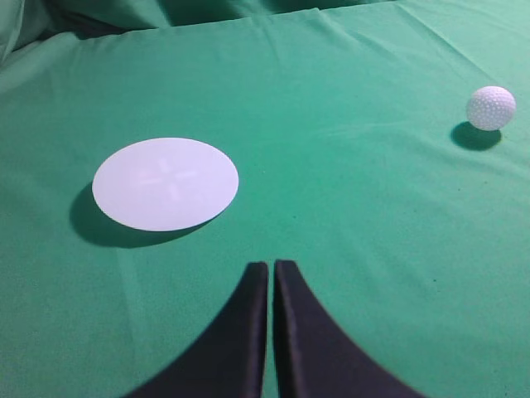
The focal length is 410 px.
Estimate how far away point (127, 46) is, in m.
0.596
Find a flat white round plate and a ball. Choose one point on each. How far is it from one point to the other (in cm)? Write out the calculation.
Flat white round plate: at (166, 183), depth ≈ 33.6 cm
Ball: at (489, 107), depth ≈ 35.5 cm
Gap in the image plane ≈ 28.3 cm
Depth gap = 35.5 - 33.6 = 1.9 cm
Distance = √(gap in the image plane² + depth gap²) = √(28.3² + 1.9²) = 28.4 cm
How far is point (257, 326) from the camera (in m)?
0.082
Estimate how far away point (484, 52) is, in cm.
50.9
